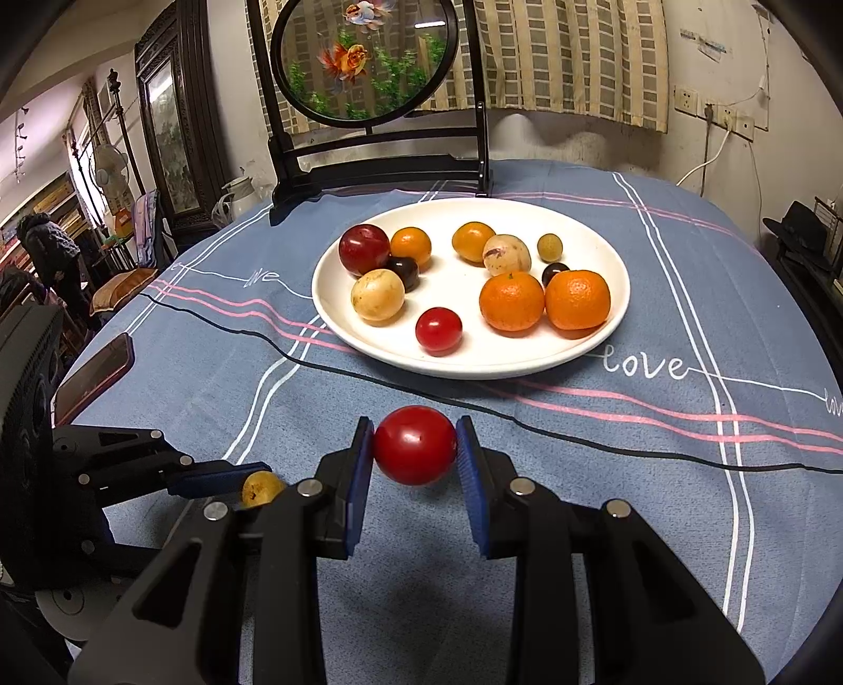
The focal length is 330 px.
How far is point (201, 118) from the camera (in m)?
0.957
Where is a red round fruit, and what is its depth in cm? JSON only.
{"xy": [415, 444], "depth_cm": 10.8}
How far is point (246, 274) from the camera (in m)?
0.351
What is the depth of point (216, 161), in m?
1.141
